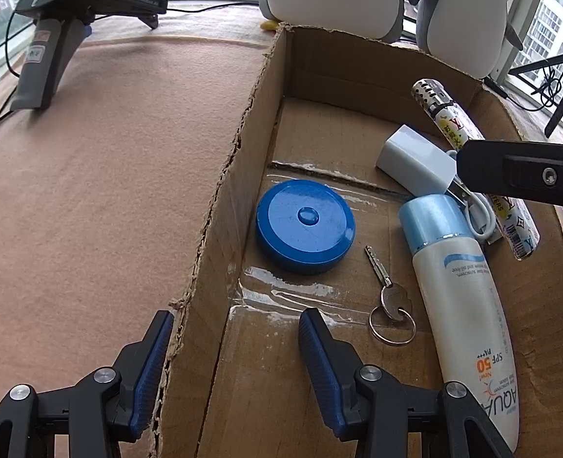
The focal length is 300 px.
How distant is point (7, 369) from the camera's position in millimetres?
92

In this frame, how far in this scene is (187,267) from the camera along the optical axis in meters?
0.138

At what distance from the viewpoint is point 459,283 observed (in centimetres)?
11.8

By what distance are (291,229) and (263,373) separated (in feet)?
0.209

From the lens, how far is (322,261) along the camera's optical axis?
0.131 metres

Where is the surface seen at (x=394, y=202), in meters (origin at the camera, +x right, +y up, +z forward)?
(0.069, 0.016, 0.173)

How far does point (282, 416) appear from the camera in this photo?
0.105 m

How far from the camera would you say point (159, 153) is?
0.174 meters

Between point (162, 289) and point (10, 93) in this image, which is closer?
point (162, 289)

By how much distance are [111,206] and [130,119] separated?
0.078 m

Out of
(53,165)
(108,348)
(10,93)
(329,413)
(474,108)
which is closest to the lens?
(329,413)

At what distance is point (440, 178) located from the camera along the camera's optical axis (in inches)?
6.10

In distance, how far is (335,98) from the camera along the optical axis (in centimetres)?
21.0

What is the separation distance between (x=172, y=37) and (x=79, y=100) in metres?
0.134

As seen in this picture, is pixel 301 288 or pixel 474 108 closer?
pixel 301 288

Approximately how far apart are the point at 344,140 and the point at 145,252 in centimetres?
14.3

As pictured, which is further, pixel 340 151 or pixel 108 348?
pixel 340 151

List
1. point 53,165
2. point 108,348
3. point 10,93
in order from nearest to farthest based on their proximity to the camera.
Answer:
point 108,348 → point 53,165 → point 10,93

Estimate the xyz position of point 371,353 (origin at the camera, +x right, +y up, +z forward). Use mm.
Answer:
(42, -55, 123)

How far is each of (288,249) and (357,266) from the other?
1.54 inches

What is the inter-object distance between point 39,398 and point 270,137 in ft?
0.573

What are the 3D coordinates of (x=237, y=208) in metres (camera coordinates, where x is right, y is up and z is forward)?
(-0.016, 0.008, 0.111)

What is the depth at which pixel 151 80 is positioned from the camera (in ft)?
0.716
